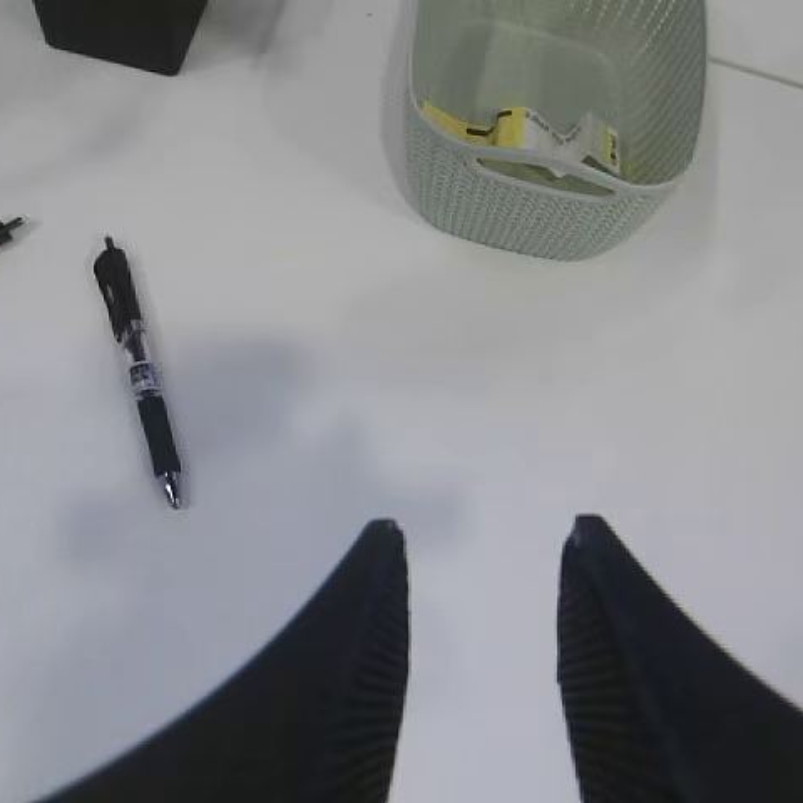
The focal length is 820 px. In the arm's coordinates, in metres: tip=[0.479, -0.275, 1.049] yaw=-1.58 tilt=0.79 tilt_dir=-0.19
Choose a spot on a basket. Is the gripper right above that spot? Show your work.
Basket: at (554, 201)
Where the gripper would land: (357, 630)
Gap right in the picture ≈ 0.083 m
Gap up in the picture ≈ 0.199 m
Picture right, in the arm's axes = (cos(yaw), sin(yaw)) = (cos(-1.58), sin(-1.58)) = (-0.009, -1.000)
Picture up, in the arm's axes = (-sin(yaw), cos(yaw)) = (1.000, -0.009)
Move = gap right × picture right + gap up × picture up = 0.083 × (-0.009, -1.000) + 0.199 × (1.000, -0.009) = (0.198, -0.085) m
Target = tip + move = (0.479, -0.275) + (0.198, -0.085) = (0.677, -0.360) m
Distance to move = √(0.198² + (-0.085)²) = 0.215 m
Lined up (within 0.02 m)? 0.215 ≥ 0.02, so no
